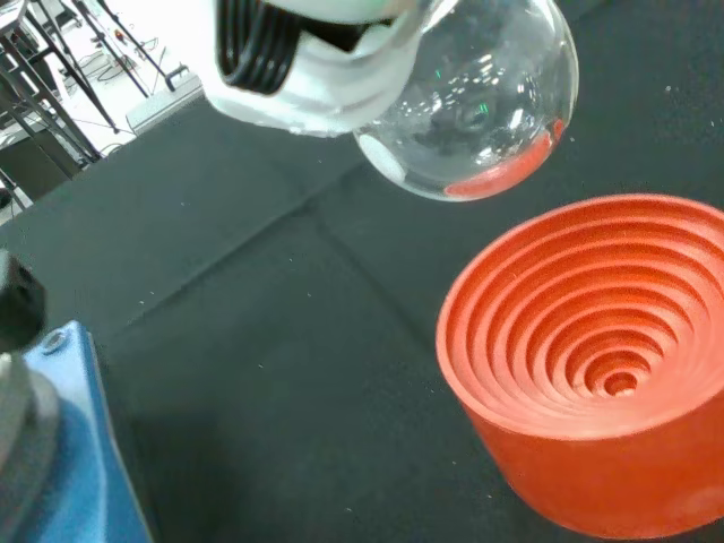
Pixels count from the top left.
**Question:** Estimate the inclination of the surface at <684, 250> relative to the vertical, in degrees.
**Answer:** 40

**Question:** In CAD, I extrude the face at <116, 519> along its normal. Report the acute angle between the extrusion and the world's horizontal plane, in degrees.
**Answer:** 12

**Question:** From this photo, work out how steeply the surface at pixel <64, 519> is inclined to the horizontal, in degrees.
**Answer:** 3

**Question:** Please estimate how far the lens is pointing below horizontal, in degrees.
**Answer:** 34

